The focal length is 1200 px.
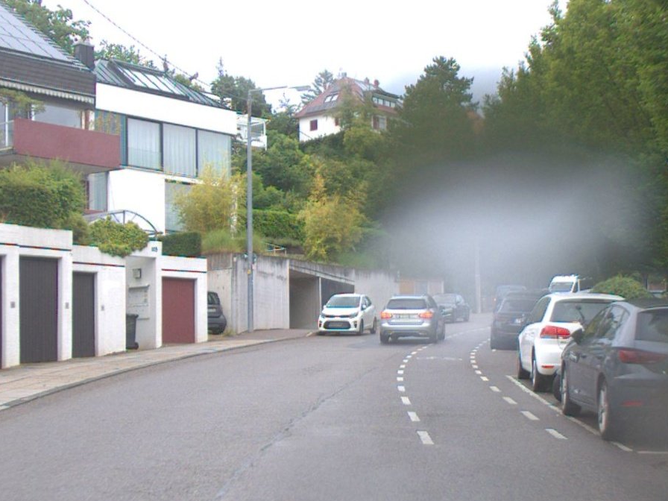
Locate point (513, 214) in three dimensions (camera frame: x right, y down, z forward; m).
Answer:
(6.29, -1.21, 42.13)

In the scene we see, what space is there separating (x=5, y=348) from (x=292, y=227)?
4527 cm

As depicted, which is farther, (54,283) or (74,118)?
(74,118)

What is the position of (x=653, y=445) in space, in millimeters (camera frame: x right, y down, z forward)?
(3214, 1866, 11976)

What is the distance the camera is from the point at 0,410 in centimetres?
1479

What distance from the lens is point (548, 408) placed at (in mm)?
15773

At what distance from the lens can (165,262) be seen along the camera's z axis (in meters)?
38.8

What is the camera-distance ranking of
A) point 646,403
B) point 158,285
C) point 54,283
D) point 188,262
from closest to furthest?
point 646,403 < point 54,283 < point 158,285 < point 188,262

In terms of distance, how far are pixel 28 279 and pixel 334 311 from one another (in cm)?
1871

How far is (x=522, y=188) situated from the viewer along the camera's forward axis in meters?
37.1

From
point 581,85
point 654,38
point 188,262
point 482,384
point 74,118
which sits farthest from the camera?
point 74,118

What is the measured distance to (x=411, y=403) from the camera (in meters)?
16.0

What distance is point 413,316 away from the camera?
36.2m

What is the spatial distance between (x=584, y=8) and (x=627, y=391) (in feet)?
33.1

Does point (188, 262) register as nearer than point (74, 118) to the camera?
Yes

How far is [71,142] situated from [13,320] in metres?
18.8

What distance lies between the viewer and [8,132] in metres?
42.4

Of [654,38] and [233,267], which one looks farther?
[233,267]

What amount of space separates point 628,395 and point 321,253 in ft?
169

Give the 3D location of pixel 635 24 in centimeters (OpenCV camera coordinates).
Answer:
(335, -239, 1335)

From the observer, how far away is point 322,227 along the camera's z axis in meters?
63.8

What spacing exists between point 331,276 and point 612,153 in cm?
3649

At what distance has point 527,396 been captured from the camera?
17.6 m
